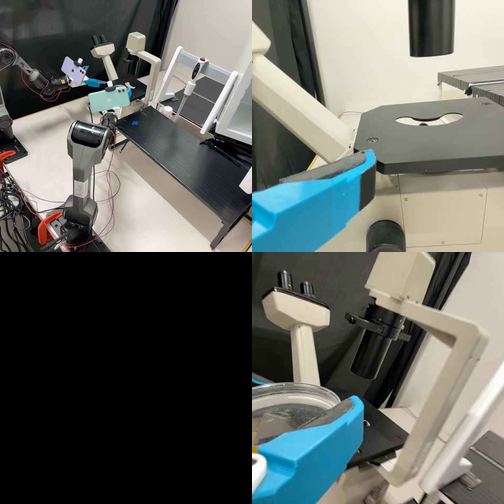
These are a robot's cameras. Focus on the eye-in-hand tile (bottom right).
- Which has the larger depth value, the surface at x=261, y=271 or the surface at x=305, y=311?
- The surface at x=261, y=271
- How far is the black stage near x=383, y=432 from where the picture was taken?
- 39.0 centimeters
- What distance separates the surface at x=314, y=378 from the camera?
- 44.2 centimeters
